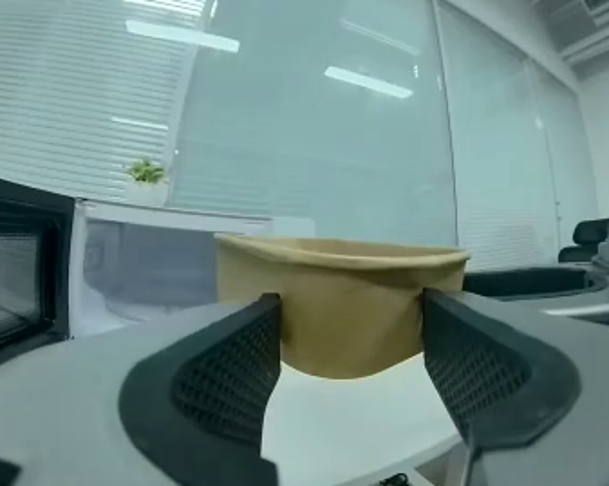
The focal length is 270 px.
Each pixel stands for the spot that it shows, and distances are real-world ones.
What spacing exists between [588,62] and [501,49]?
1.79 m

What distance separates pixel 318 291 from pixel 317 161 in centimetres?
77.9

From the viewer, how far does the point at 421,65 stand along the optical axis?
95.0cm

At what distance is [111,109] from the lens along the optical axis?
630 millimetres

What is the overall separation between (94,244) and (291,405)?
0.49 meters

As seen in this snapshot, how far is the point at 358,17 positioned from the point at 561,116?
1935 millimetres

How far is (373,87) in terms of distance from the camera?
87.5cm

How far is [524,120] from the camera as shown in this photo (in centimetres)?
123.5

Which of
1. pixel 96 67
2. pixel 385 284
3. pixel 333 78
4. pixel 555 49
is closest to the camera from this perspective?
pixel 385 284

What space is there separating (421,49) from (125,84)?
1194 mm

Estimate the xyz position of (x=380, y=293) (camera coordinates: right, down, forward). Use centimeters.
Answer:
(2.4, 1.7, 8.7)

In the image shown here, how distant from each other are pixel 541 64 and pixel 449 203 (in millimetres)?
1731

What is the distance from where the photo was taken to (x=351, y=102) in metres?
0.85

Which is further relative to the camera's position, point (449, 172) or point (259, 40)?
point (449, 172)

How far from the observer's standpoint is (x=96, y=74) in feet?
1.97

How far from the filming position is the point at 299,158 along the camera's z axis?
805mm

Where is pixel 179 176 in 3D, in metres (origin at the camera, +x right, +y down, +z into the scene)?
(-0.342, -0.166, 0.706)

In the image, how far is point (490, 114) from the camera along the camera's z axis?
1.11 m

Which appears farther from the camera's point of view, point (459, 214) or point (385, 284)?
point (459, 214)

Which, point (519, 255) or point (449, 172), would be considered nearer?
point (449, 172)

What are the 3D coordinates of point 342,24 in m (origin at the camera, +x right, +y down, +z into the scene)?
(0.128, -0.834, 0.818)

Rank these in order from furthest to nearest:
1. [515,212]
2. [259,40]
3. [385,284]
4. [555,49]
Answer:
[555,49]
[515,212]
[259,40]
[385,284]

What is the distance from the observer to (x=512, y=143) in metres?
1.18
